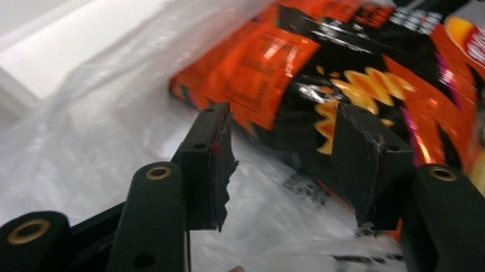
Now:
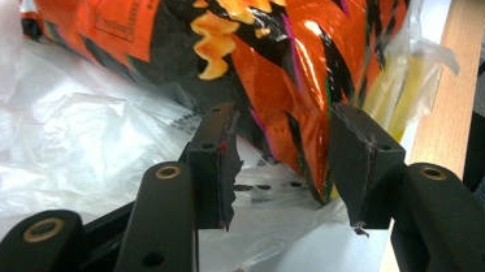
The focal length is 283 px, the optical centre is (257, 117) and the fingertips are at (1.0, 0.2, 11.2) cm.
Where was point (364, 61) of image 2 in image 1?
[472, 151]
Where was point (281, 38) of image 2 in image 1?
[401, 130]
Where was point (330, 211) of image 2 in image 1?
out of view
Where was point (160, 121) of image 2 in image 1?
[274, 181]
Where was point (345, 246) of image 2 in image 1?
out of view
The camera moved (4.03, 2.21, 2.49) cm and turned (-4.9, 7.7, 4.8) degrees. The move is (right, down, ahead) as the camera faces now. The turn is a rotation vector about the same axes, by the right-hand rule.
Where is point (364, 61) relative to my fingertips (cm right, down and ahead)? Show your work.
Same point in image 1: (472, 151)
Lens distortion: small
Without the rotation = (472, 151) rotated by (4.9, -7.7, -4.8) degrees = (418, 110)
Shift in x = 418 − 364 = 54 px
Pixels from centre = 418 − 257 = 161 px
Depth = (focal length × move right − pixels from centre × move ahead) / shift = (283 × 4.03 − 161 × 2.49) / 54 = (1140.49 − 400.89) / 54 = 739.6 / 54 = 13.7 cm
Right of the camera = (x − centre x) × depth / focal length = (364 − 257) × 13.7 / 283 = 5.2 cm
Down from the camera = (y − centre y) × depth / focal length = (61 − 117) × 13.7 / 283 = -2.7 cm
From the fingertips = (right, down, depth) − fingertips = (5.2, -2.7, 13.7) − (1.0, 0.2, 11.2) = (4.2, -2.9, 2.5) cm
Between the fingers? no
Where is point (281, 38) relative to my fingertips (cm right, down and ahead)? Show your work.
Same point in image 1: (401, 130)
Lens distortion: small
Without the rotation = (401, 130) rotated by (4.9, -7.7, -4.8) degrees = (356, 96)
Shift in x = 356 − 281 = 75 px
Pixels from centre = 356 − 257 = 99 px
Depth = (focal length × move right − pixels from centre × move ahead) / shift = (283 × 4.03 − 99 × 2.49) / 75 = (1140.49 − 246.51) / 75 = 893.98 / 75 = 11.9 cm
Right of the camera = (x − centre x) × depth / focal length = (281 − 257) × 11.9 / 283 = 1.0 cm
Down from the camera = (y − centre y) × depth / focal length = (38 − 117) × 11.9 / 283 = -3.3 cm
From the fingertips = (right, down, depth) − fingertips = (1.0, -3.3, 11.9) − (1.0, 0.2, 11.2) = (0.0, -3.5, 0.7) cm
Between the fingers? no
